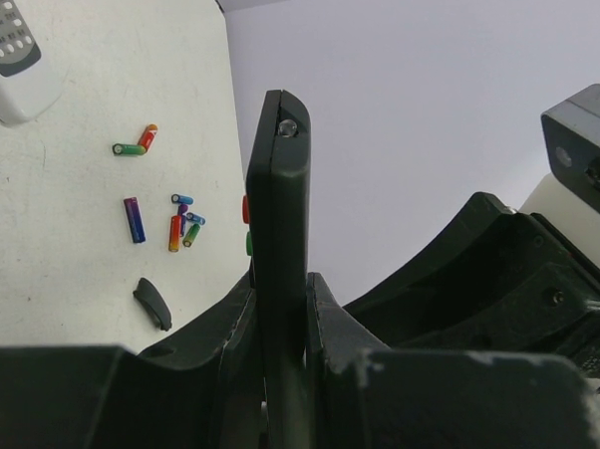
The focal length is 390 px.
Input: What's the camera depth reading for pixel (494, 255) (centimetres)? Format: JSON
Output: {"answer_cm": 18.5}
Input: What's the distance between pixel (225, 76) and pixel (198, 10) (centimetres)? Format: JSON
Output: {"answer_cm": 14.3}
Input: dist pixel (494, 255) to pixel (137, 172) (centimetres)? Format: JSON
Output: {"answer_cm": 33.2}
